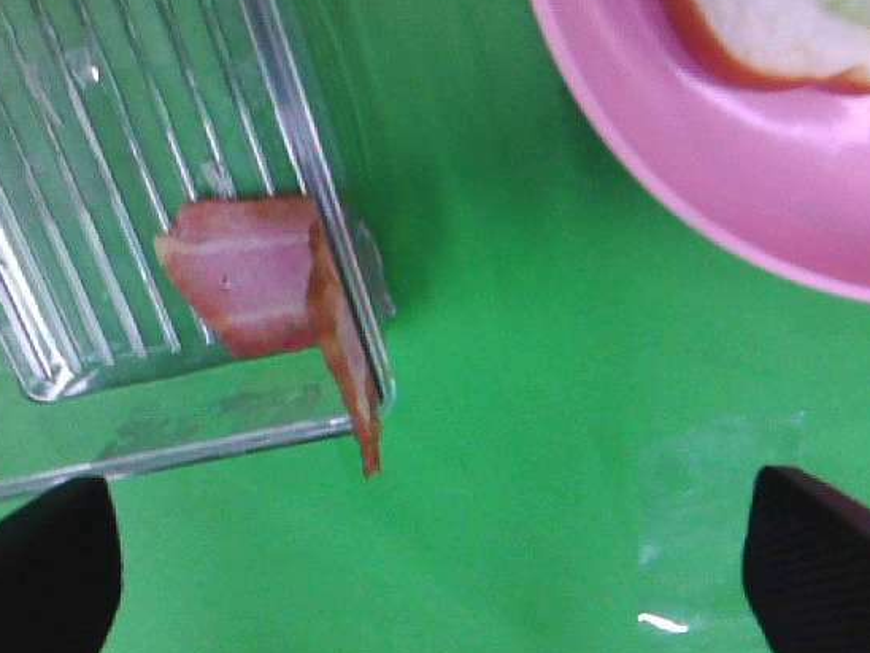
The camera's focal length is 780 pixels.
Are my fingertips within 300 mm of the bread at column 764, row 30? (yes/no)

Yes

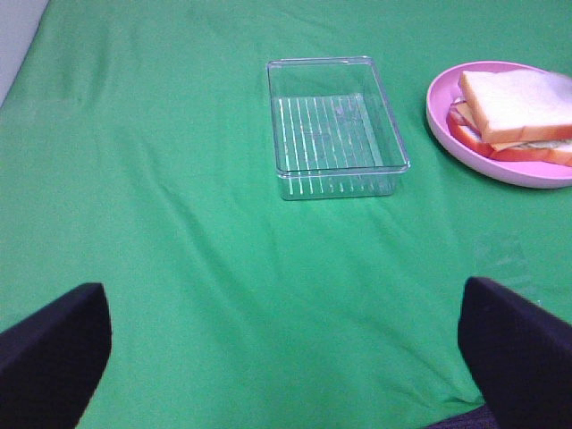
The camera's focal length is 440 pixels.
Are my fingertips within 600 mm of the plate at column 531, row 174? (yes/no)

Yes

